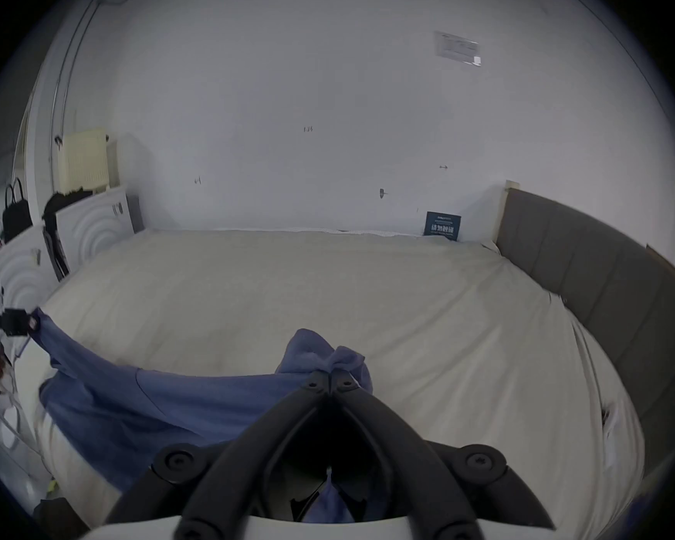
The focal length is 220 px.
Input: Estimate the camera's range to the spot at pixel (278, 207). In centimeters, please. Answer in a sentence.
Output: The range from the camera to the spot at pixel (278, 207) is 102.8 cm.
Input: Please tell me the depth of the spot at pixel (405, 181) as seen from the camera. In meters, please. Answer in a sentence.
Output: Relative to the camera, the spot at pixel (405, 181) sits at a depth of 0.908 m.
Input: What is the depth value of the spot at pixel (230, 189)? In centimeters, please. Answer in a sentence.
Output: The distance from the camera to the spot at pixel (230, 189) is 100.9 cm.
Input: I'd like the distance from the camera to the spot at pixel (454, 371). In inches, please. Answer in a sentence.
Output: In camera coordinates, the spot at pixel (454, 371) has a depth of 11.9 in.
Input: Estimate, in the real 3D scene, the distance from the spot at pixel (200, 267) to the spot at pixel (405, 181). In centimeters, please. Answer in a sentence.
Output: distance from the spot at pixel (200, 267) to the spot at pixel (405, 181) is roughly 88.9 cm
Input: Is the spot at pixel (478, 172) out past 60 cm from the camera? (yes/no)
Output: yes
